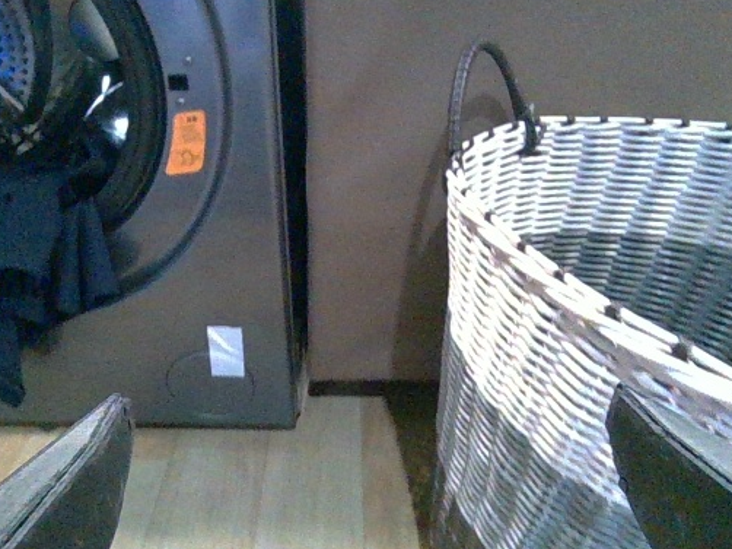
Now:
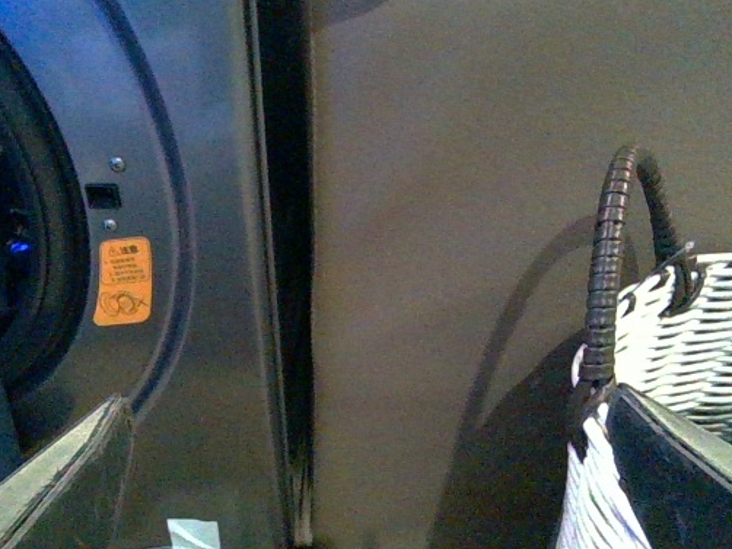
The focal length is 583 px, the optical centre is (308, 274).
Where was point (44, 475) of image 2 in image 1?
on the gripper
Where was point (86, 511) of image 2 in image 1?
on the gripper
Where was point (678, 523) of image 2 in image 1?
on the gripper
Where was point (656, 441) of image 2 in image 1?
on the gripper
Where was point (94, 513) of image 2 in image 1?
on the gripper
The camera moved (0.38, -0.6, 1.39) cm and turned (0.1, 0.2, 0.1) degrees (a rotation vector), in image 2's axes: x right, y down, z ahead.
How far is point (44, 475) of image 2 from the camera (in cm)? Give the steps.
Same point in image 1: it moves with the camera, so can't triangulate
Depth ≈ 7.6 cm
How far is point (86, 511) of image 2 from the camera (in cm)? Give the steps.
Same point in image 1: it moves with the camera, so can't triangulate
Depth ≈ 8.2 cm
